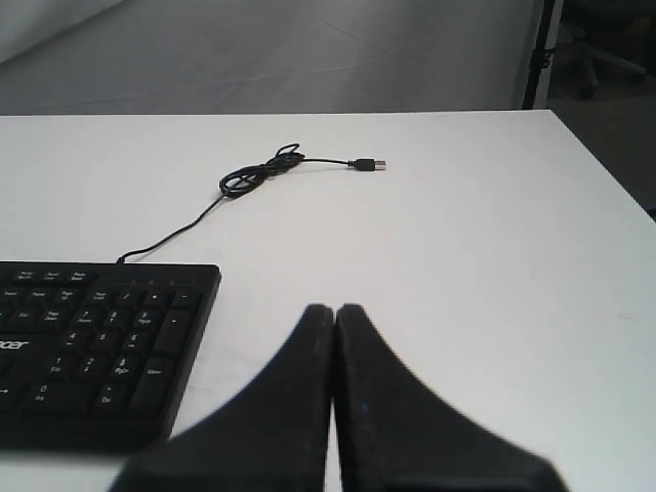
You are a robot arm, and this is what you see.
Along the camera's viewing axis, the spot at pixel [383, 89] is 42 inches out.
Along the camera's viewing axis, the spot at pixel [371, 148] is 22 inches out.
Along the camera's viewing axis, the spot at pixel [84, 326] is 11 inches out.
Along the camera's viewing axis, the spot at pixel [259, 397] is 3 inches out.
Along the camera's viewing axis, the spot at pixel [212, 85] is 43 inches out.
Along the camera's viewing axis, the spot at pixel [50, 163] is 21 inches out.
